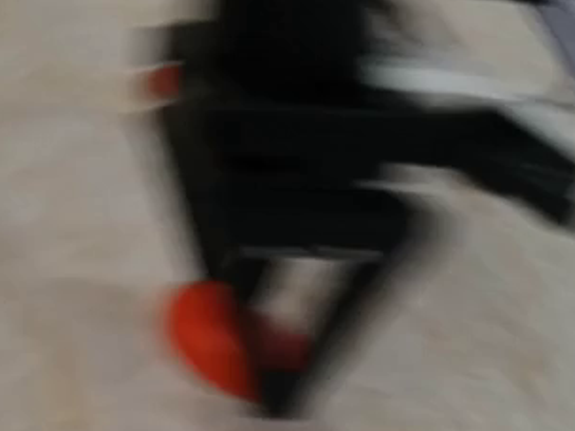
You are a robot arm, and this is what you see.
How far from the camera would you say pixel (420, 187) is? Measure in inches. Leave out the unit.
22.0

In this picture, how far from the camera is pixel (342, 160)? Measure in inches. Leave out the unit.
9.6

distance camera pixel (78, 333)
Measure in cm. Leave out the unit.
37.7

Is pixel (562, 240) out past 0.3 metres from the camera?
yep

